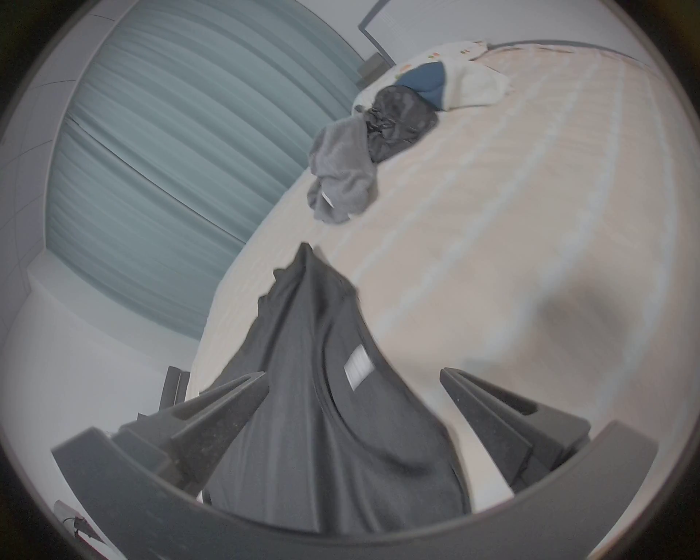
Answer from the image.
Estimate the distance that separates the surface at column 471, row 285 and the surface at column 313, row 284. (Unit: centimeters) 19.1cm
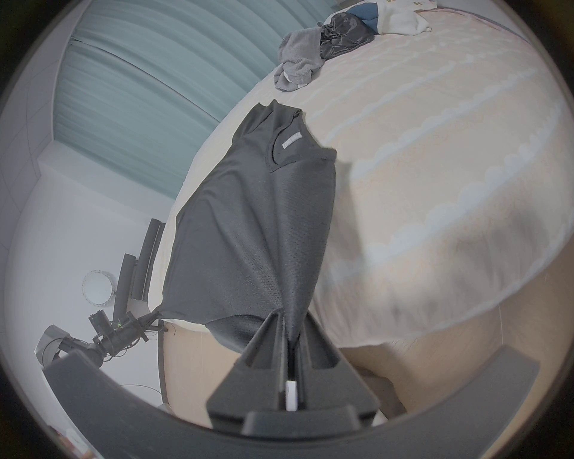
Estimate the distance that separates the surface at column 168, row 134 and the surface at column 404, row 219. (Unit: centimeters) 217.4cm
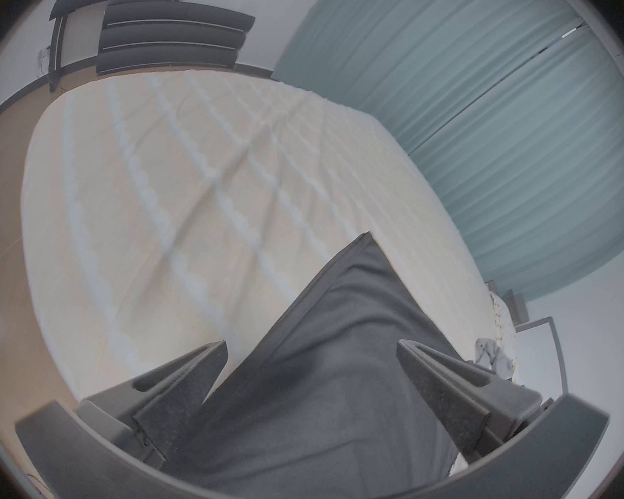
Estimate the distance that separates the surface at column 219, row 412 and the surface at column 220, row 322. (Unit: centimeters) 7.6cm
